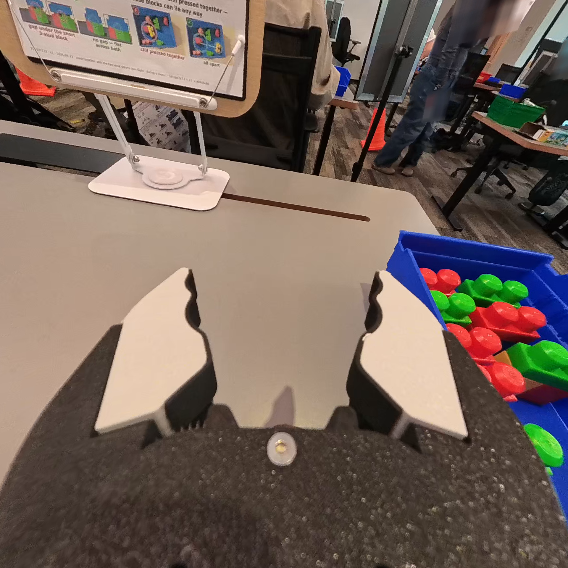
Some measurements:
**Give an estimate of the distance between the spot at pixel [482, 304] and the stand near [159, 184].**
about 559 millimetres

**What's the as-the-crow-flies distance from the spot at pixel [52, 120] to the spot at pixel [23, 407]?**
about 2945 millimetres

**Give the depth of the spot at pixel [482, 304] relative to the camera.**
about 307 millimetres

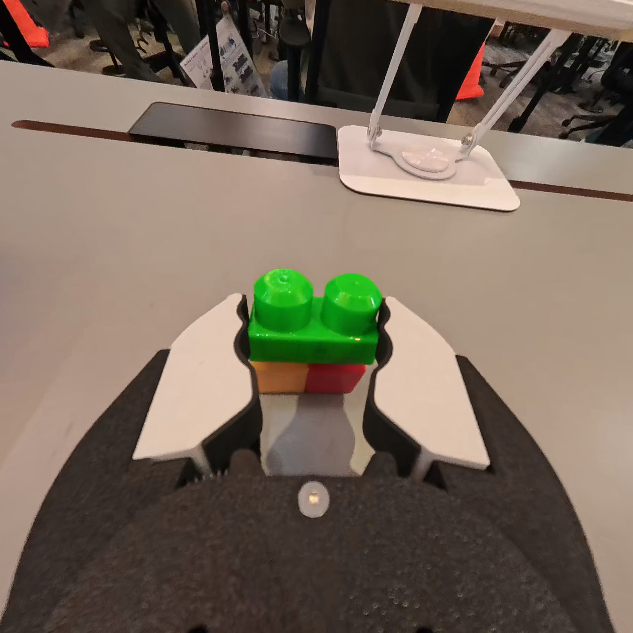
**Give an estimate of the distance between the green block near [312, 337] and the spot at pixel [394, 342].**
about 39 millimetres

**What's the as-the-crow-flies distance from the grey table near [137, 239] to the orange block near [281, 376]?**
about 186 millimetres

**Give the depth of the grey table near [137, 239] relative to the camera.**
about 229 millimetres

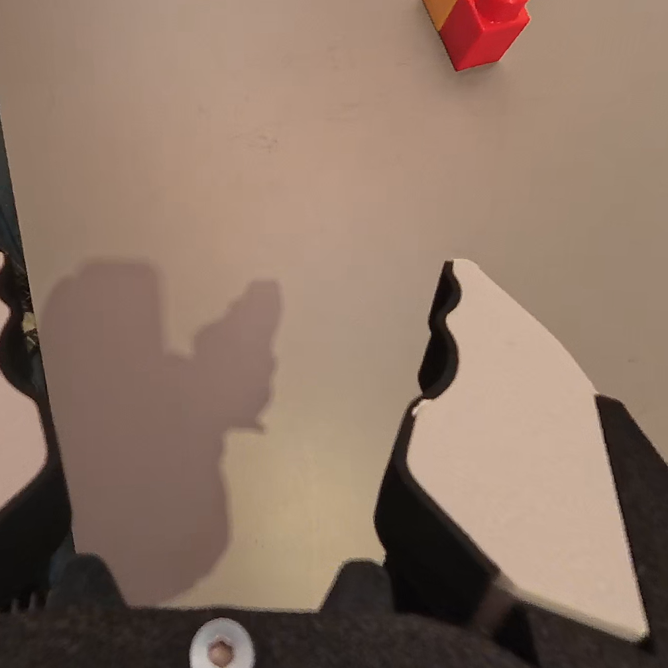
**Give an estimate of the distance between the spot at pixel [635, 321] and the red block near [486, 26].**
about 196 millimetres

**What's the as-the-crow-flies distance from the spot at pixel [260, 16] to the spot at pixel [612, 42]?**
about 237 millimetres

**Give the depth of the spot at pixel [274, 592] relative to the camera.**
about 296 millimetres

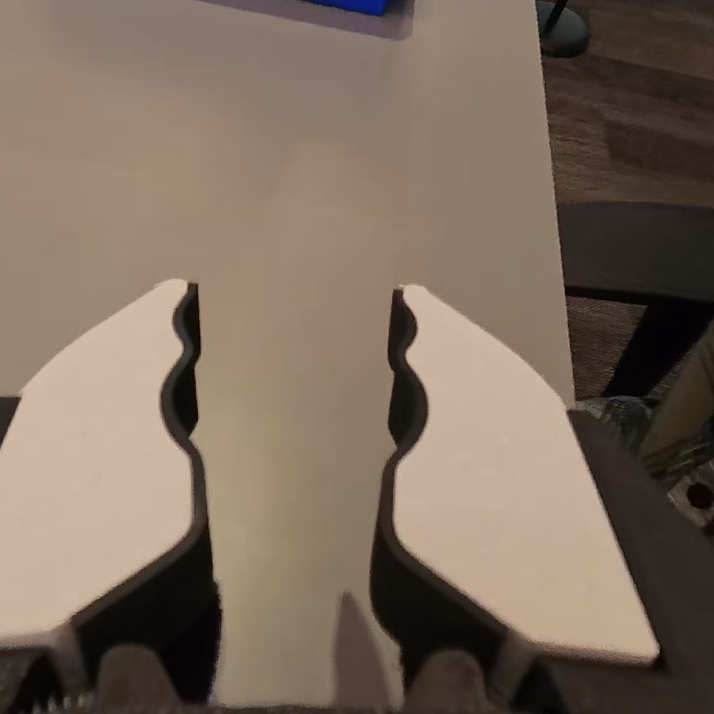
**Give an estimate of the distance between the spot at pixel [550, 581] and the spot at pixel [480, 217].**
about 325 millimetres

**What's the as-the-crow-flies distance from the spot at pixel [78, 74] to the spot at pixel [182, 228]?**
about 146 millimetres

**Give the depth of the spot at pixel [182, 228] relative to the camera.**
about 328 millimetres

